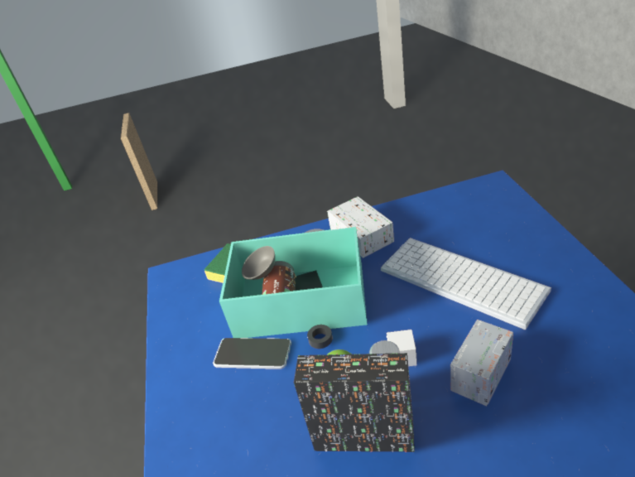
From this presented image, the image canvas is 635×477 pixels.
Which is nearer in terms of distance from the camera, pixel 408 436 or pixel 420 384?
pixel 408 436

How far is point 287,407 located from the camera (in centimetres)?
103.7

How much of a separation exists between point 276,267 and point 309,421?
0.413 metres

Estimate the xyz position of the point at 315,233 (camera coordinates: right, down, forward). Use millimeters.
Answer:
(-4, -12, 1260)

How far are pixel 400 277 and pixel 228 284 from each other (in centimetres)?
39.8

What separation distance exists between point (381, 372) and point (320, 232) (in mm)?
499

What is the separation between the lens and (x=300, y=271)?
1.334 m

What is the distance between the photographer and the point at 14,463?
211.9 cm

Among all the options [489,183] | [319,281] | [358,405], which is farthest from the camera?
[489,183]

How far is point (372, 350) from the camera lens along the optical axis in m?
0.943

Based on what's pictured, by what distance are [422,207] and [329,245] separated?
1.112ft

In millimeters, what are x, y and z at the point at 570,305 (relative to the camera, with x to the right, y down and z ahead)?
(533, 142, 1121)

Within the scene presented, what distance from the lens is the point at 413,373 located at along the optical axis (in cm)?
105.1

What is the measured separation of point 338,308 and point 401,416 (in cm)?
32.4

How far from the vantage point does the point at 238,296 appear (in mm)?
1269

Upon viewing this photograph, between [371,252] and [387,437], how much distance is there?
0.540 metres

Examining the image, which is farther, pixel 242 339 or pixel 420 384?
pixel 242 339

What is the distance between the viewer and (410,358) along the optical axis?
3.451ft

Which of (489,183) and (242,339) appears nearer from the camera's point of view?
(242,339)

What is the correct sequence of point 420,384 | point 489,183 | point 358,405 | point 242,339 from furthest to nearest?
1. point 489,183
2. point 242,339
3. point 420,384
4. point 358,405

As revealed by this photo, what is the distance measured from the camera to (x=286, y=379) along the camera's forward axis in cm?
109.0

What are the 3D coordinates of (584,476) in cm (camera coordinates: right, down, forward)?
(42.5, 38.0, 84.7)

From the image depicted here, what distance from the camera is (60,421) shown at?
7.352 ft
